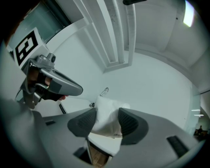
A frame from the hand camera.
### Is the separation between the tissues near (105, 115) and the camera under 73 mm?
no

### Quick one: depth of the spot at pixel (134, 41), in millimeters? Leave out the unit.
522

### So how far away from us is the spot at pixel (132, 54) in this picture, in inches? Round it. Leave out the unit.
29

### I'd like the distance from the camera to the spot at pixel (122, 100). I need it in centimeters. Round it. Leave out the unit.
81

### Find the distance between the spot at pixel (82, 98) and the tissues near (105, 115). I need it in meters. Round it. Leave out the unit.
0.91

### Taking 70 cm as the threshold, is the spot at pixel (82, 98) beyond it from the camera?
yes

